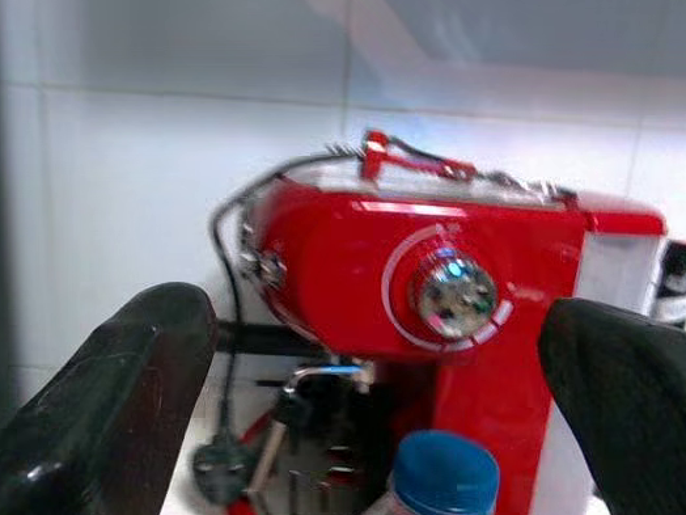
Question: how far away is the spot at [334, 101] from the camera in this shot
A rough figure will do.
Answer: 49 cm

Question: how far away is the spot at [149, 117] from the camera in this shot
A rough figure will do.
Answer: 49 cm

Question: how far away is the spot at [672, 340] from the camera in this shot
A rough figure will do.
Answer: 7 cm

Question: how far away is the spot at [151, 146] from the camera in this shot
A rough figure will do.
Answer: 49 cm

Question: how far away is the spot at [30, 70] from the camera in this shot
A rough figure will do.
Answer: 47 cm

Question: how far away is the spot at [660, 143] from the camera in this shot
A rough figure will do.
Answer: 52 cm

